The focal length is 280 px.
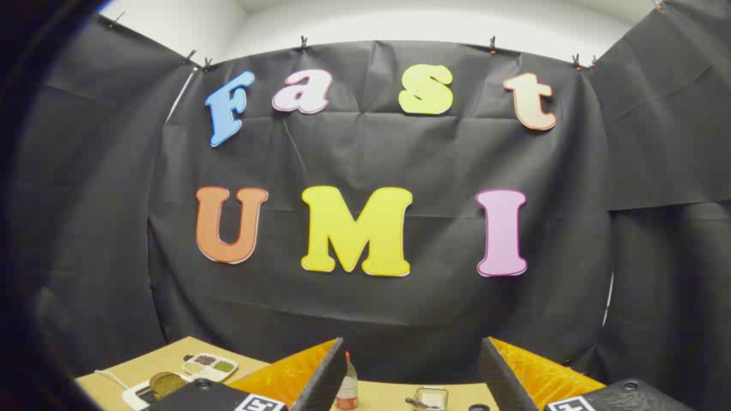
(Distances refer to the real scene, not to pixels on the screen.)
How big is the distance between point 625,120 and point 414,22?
1006mm

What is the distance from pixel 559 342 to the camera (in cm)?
66.7

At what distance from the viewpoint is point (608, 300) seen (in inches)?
24.59

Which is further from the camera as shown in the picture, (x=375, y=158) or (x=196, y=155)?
(x=196, y=155)

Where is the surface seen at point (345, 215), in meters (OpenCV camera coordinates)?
(-0.067, 0.036, 0.905)

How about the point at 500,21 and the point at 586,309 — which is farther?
the point at 500,21

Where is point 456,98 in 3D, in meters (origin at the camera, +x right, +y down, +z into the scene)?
(0.311, -0.455, 0.904)

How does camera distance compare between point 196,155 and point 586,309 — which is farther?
point 196,155

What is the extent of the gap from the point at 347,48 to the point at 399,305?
1.155 m

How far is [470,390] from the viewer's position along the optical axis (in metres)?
0.587

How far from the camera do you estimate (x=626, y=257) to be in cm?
58.1

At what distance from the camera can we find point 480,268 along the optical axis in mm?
789

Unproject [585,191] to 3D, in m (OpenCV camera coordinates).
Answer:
(0.743, -0.069, 0.732)

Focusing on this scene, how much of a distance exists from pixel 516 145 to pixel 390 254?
0.606 m

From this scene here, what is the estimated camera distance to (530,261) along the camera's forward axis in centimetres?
76.5

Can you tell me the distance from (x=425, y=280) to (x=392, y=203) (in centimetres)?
30.0

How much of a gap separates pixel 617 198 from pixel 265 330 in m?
1.373

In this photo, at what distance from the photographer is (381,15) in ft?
3.368

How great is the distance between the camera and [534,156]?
0.805m

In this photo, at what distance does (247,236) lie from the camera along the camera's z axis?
945 millimetres

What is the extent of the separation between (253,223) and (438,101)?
2.721 feet
